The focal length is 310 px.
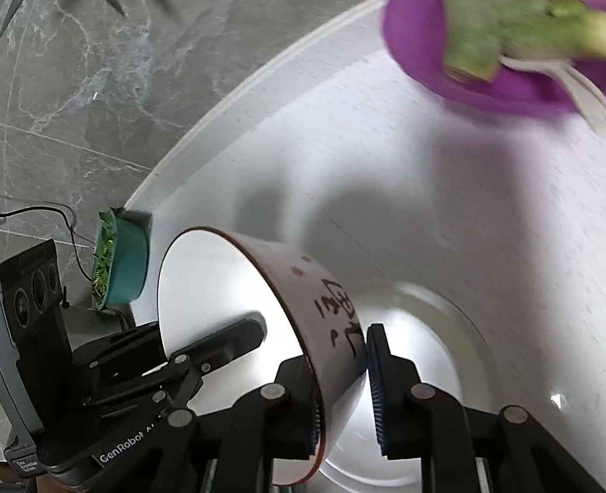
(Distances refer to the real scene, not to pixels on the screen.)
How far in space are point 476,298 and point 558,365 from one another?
0.08 meters

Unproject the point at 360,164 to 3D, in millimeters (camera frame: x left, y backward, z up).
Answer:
(-52, -276, 77)

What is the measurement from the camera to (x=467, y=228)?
0.20 metres

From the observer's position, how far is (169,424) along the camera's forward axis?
0.06 m

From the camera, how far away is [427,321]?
0.20 metres

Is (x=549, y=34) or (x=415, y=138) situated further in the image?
(x=415, y=138)

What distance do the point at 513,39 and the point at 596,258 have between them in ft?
0.56

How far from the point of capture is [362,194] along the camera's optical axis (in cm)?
26.9

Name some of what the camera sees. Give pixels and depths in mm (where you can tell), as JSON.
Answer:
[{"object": "bowl", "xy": [287, 303]}, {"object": "white plate", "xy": [441, 346], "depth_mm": 186}]

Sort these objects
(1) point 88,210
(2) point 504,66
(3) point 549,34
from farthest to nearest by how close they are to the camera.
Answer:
(1) point 88,210
(2) point 504,66
(3) point 549,34

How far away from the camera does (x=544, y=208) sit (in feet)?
0.55

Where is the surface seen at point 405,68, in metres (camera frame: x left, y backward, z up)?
(-0.064, -0.171, 0.120)

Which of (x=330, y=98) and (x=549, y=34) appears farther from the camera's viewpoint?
(x=330, y=98)

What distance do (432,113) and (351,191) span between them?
0.343 feet

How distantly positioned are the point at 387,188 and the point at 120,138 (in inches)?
14.94

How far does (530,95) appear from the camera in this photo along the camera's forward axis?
0.17 metres

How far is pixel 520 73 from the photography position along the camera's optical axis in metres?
0.18

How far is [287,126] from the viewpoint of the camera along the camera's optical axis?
0.35 metres
